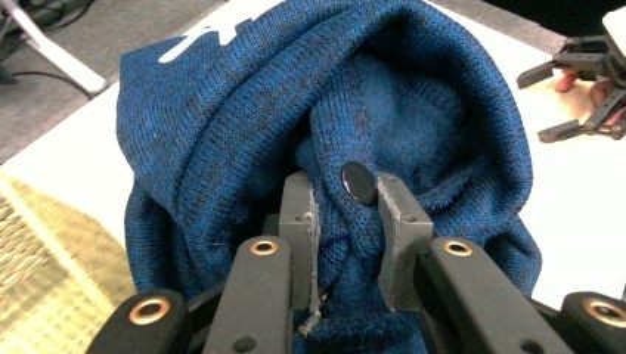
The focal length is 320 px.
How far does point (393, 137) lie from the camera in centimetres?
10.3

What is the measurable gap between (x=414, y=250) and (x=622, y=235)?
15.55 inches

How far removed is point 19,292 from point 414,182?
37.3 centimetres

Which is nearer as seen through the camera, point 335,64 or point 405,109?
point 335,64

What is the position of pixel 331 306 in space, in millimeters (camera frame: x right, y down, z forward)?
(6, 37, 90)

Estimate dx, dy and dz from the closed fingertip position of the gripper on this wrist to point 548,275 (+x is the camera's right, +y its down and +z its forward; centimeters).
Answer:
(22.3, 9.1, 20.0)

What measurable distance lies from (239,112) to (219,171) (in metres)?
0.017

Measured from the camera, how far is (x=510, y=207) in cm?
9.5

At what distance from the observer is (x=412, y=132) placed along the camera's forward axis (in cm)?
10.3

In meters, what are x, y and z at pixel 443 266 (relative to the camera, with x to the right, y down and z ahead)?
(0.027, 0.019, 0.066)

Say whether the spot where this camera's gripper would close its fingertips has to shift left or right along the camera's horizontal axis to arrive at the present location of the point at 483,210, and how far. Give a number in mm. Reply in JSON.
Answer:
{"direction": "right", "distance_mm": 41}

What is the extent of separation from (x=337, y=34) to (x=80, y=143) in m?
0.403

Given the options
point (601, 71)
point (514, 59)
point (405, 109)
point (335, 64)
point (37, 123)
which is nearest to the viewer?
point (335, 64)

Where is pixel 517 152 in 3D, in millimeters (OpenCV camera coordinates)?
(59, -7, 91)

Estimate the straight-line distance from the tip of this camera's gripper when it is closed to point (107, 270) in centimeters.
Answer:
20.1

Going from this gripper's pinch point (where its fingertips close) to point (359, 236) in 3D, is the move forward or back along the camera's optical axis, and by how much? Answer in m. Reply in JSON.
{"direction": "back", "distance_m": 0.026}

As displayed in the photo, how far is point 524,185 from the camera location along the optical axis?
0.092 meters

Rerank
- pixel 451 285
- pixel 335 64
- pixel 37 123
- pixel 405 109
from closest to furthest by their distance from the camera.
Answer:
pixel 451 285
pixel 335 64
pixel 405 109
pixel 37 123

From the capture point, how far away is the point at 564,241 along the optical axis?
12.90 inches

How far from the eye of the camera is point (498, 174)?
97 mm

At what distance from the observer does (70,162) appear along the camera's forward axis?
14.22 inches

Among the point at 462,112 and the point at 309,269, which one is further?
the point at 462,112

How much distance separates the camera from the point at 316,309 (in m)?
0.088

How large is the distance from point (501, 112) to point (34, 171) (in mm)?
451

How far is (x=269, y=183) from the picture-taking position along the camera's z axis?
0.101m

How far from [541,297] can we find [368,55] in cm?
32.7

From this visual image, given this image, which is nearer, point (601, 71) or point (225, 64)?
point (225, 64)
